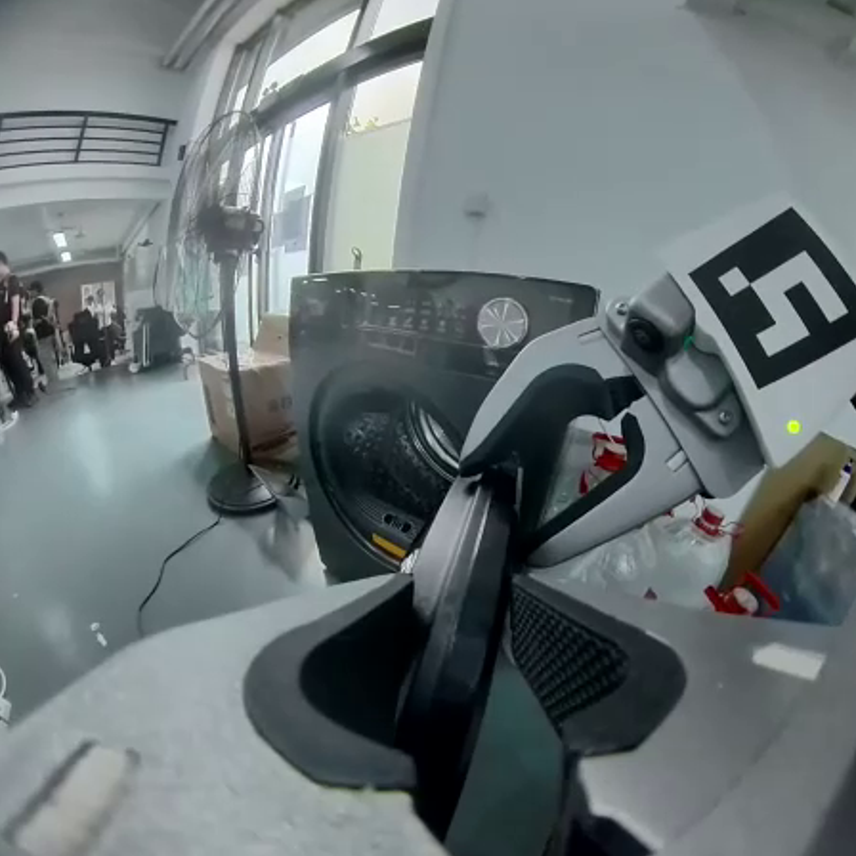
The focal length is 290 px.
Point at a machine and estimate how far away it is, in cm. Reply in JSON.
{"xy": [398, 352], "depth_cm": 42.2}
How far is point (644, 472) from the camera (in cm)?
11.8
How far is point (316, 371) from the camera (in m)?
0.54
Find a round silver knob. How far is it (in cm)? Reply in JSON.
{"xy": [503, 320], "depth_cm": 33.5}
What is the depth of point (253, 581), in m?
0.73
